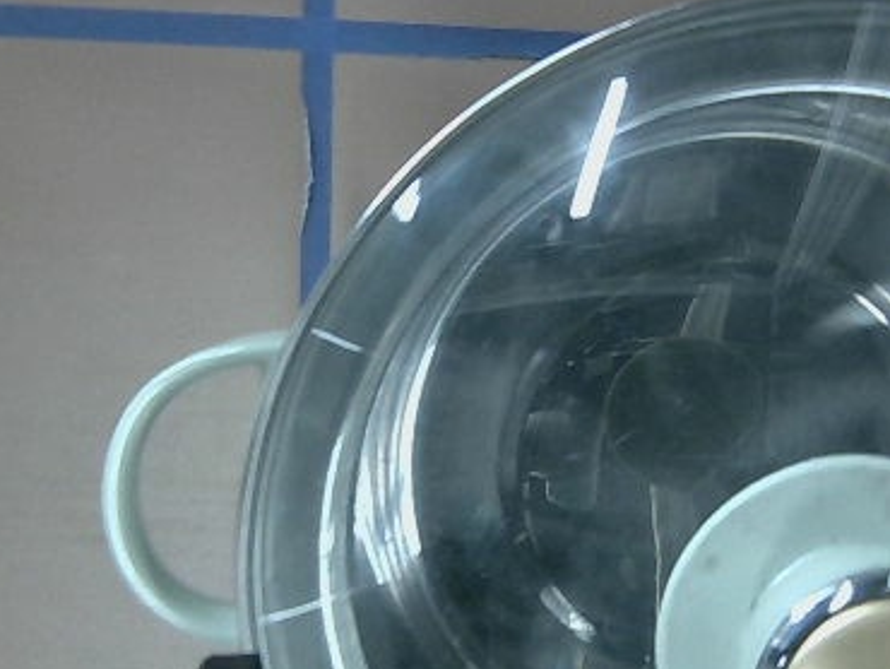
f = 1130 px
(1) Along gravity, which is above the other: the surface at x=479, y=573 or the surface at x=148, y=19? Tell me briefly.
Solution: The one that's higher is the surface at x=479, y=573.
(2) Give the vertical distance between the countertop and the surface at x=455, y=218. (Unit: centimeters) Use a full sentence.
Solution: Measured up from the countertop, the surface at x=455, y=218 is at 12.7 cm.
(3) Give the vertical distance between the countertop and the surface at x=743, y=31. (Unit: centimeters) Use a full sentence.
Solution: Measured up from the countertop, the surface at x=743, y=31 is at 13.0 cm.
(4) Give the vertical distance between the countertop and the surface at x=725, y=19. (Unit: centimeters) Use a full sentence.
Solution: Relative to the countertop, the height of the surface at x=725, y=19 is 13.3 cm.
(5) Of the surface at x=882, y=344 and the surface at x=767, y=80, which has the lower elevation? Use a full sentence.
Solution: Of the surface at x=882, y=344 and the surface at x=767, y=80, the surface at x=882, y=344 is lower.
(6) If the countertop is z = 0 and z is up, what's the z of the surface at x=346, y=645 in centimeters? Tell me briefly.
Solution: The surface at x=346, y=645 is 12.5 cm above the countertop.
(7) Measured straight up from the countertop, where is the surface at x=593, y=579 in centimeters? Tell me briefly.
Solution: The surface at x=593, y=579 is 3.3 cm above the countertop.
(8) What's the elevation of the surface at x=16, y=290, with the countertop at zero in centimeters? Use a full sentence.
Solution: Relative to the countertop, the height of the surface at x=16, y=290 is 0.0 cm.
